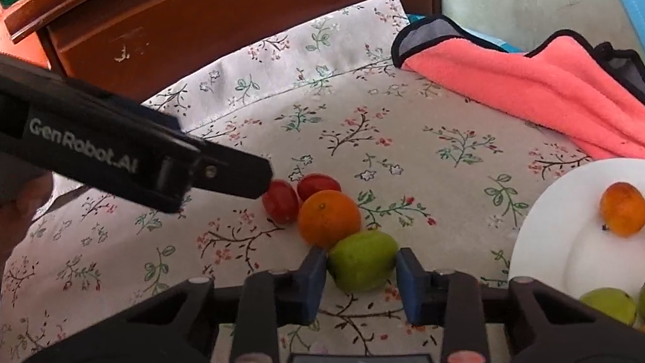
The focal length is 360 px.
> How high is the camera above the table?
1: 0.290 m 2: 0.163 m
2
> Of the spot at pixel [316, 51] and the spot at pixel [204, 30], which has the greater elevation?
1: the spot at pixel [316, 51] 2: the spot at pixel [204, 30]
2
